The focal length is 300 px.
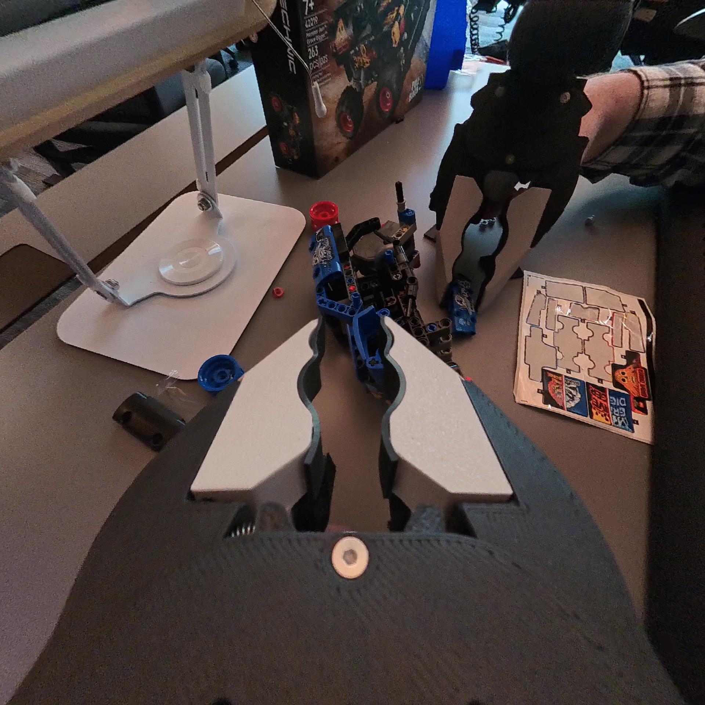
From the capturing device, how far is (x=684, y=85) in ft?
0.775

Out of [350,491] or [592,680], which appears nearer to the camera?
[592,680]

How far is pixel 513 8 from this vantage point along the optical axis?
130.1 cm

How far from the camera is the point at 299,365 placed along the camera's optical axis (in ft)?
0.328

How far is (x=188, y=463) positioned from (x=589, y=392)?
0.900 feet

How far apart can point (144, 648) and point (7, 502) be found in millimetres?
265

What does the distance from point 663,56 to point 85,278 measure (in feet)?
6.297

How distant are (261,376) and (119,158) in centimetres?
50.8

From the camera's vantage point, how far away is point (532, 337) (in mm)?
255

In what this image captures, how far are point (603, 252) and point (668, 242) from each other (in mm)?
55

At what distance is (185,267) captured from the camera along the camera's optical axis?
0.943 ft

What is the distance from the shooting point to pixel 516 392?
0.757ft

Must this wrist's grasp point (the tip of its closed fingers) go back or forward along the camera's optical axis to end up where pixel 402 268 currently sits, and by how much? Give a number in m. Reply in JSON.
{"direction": "forward", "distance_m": 0.058}

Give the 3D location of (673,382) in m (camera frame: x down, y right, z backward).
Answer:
(0.022, 0.238, -0.219)

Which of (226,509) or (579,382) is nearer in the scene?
(226,509)

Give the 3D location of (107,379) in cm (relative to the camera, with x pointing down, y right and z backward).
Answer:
(2.2, -20.1, -24.3)

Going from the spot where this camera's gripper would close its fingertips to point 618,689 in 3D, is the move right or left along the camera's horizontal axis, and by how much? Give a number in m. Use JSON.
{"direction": "right", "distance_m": 0.033}

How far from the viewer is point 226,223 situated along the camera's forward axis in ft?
1.085

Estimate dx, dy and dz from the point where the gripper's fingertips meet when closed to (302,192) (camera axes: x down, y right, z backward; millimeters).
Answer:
(-181, -61, -211)

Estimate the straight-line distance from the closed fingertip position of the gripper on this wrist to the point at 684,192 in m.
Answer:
0.421

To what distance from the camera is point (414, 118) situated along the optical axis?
1.468ft

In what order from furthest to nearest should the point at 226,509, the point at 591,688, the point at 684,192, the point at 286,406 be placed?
the point at 684,192
the point at 286,406
the point at 226,509
the point at 591,688

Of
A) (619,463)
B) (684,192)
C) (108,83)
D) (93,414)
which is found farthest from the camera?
(684,192)

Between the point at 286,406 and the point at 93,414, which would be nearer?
the point at 286,406

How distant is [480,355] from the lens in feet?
0.814

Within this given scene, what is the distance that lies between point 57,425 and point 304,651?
28.6 centimetres

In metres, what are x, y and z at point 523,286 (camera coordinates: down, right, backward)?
(-0.063, 0.163, -0.282)
